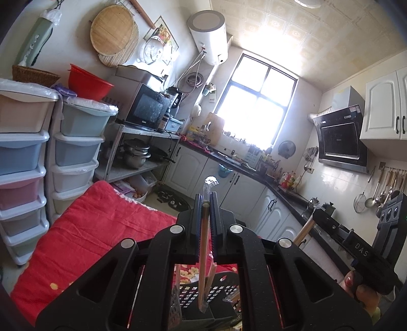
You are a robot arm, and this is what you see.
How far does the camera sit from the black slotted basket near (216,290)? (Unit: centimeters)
It's 23.4 centimeters away.
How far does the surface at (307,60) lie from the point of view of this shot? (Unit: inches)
Roughly 63.6 inches.
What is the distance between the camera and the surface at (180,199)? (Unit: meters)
2.031 meters.
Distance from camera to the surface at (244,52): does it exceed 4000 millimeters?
no
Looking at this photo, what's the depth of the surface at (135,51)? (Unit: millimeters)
Approximately 949 millimeters.
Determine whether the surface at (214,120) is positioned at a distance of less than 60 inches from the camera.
no
